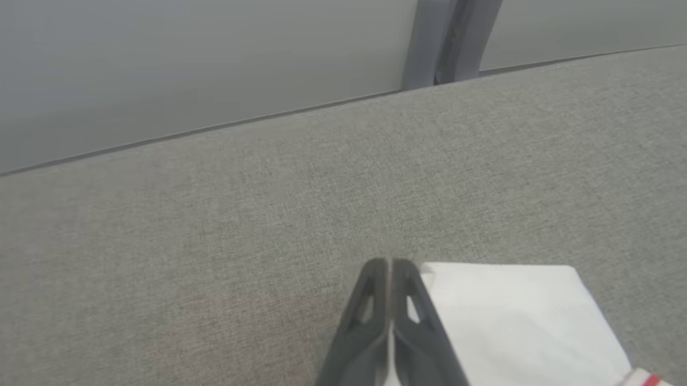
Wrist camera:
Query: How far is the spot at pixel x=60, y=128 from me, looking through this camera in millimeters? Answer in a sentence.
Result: Seen from the camera, the spot at pixel x=60, y=128 lies at a depth of 426 mm.
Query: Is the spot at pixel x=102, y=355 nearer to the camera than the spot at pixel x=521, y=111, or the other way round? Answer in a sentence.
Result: In the depth comparison of the spot at pixel x=521, y=111 and the spot at pixel x=102, y=355, the closer one is the spot at pixel x=102, y=355.
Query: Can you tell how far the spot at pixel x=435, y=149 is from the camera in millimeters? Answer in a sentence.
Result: The spot at pixel x=435, y=149 appears at a camera distance of 193 mm.
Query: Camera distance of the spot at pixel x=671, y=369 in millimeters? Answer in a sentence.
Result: Judging by eye, the spot at pixel x=671, y=369 is 136 mm from the camera.
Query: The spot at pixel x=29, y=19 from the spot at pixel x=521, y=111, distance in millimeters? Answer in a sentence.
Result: A straight line from the spot at pixel x=29, y=19 to the spot at pixel x=521, y=111 would be 374 mm long.
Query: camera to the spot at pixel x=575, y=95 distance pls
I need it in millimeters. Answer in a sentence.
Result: Measured from the camera, the spot at pixel x=575, y=95 is 217 mm away.
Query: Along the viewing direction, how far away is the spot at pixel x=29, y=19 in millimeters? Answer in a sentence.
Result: Along the camera's viewing axis, the spot at pixel x=29, y=19 is 347 mm out.
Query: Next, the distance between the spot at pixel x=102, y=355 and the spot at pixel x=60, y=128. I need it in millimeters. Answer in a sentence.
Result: The distance from the spot at pixel x=102, y=355 to the spot at pixel x=60, y=128 is 361 mm.
